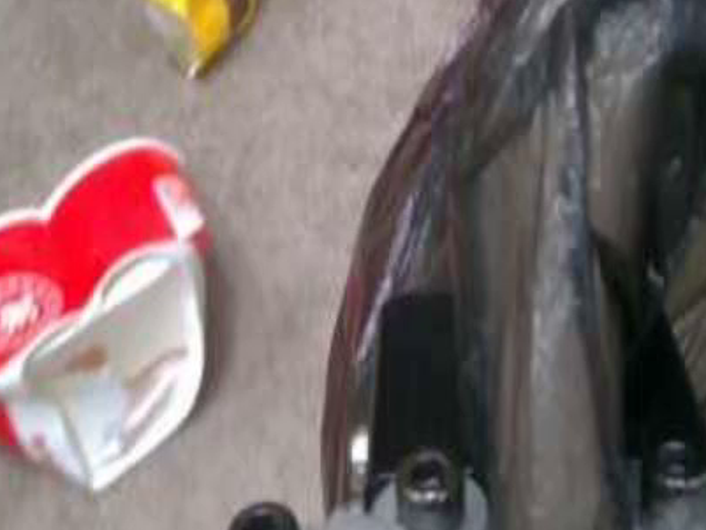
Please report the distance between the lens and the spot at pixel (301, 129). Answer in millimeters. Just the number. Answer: 529
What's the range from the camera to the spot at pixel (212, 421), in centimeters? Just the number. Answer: 40.8
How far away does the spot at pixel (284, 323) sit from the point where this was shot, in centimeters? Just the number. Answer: 44.6
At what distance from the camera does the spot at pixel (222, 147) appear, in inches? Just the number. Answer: 20.4
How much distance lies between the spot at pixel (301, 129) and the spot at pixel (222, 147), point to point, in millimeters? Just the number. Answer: 48
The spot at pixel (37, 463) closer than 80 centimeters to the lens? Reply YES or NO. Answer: YES
